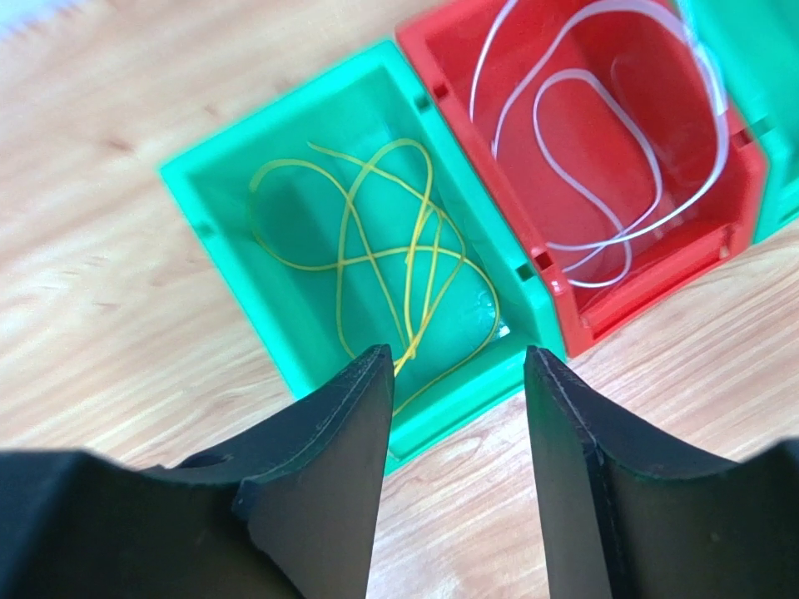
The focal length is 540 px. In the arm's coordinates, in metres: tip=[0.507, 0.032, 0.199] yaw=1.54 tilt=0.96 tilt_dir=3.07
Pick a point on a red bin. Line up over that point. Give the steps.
Red bin: at (666, 263)
Spot straight below the gripper: (449, 348)
Offset right in the image: about 0.114 m
Offset up in the image: about 0.044 m
Image right, in the arm's axes = (cos(yaw), sin(yaw)) = (cos(1.54), sin(1.54)) = (0.031, 1.000)
Image up, in the arm's axes = (-sin(yaw), cos(yaw)) = (-1.000, 0.031)
Move = offset right * image right + offset up * image up = 0.114 * (0.031, 1.000) + 0.044 * (-1.000, 0.031) = (-0.040, 0.115) m
Goal = tip + move = (0.507, 0.032) + (-0.040, 0.115) = (0.467, 0.147) m
Length of the move = sqrt((-0.040)^2 + 0.115^2) = 0.122 m
Lined up before the move (within 0.02 m)? 0.122 >= 0.02, so no
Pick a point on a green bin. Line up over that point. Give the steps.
Green bin: at (285, 106)
Spot straight below the gripper: (449, 348)
Offset right in the image: about -0.073 m
Offset up in the image: about 0.109 m
Image right, in the arm's axes = (cos(yaw), sin(yaw)) = (cos(1.54), sin(1.54)) = (0.031, 1.000)
Image up, in the arm's axes = (-sin(yaw), cos(yaw)) = (-1.000, 0.031)
Move = offset right * image right + offset up * image up = -0.073 * (0.031, 1.000) + 0.109 * (-1.000, 0.031) = (-0.111, -0.070) m
Goal = tip + move = (0.507, 0.032) + (-0.111, -0.070) = (0.396, -0.038) m
Length of the move = sqrt((-0.111)^2 + (-0.070)^2) = 0.131 m
Lined up before the move (within 0.02 m)? 0.131 >= 0.02, so no
